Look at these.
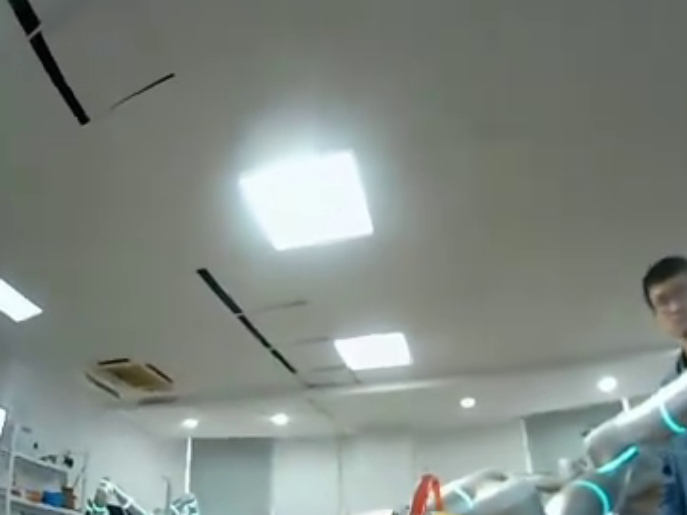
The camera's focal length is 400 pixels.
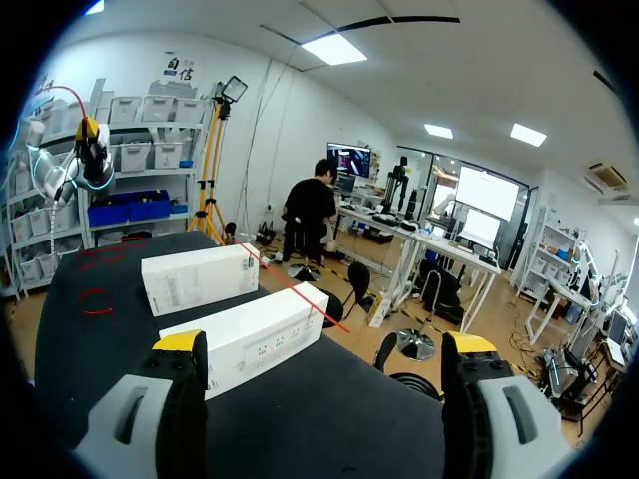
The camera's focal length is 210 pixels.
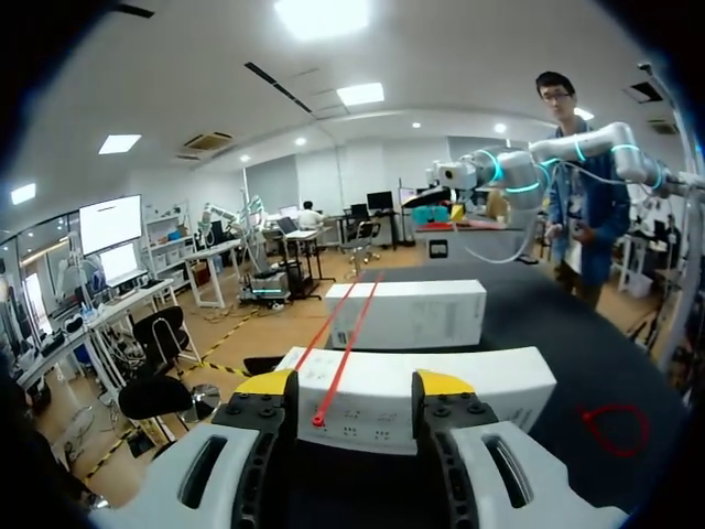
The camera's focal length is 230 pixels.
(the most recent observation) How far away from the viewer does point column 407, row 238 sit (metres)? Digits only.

5.06

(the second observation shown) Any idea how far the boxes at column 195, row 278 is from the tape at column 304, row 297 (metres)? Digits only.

0.24

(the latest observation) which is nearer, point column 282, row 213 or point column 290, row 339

point column 290, row 339

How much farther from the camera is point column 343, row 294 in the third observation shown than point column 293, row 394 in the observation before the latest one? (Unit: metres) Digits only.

0.14

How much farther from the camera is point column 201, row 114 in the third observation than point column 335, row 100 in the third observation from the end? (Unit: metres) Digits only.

0.32

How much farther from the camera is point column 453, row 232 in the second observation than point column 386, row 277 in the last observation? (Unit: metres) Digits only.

1.56

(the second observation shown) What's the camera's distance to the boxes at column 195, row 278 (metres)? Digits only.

0.37

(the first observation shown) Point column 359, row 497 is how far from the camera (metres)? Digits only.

4.68

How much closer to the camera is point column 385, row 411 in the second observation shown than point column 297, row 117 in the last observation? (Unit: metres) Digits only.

2.84

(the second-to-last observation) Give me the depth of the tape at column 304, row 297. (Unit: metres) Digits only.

0.34

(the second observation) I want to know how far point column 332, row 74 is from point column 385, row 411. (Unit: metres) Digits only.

3.57

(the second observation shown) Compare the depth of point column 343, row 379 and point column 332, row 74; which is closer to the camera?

point column 343, row 379

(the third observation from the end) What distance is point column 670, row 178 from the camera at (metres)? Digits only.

1.70

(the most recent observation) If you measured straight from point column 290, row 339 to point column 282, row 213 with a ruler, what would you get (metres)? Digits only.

4.54

